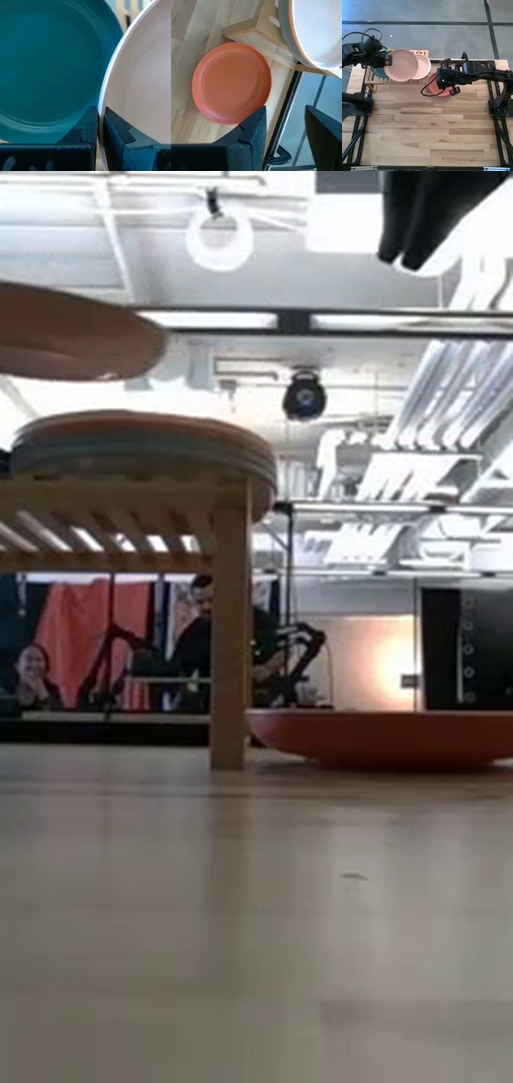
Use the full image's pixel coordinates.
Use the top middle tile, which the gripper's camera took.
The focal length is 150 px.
Which way is the terracotta red plate at <232, 83> from the fingertips, left or right, and how far?
A) left 11.1 centimetres
B) right 11.1 centimetres
A) left 11.1 centimetres
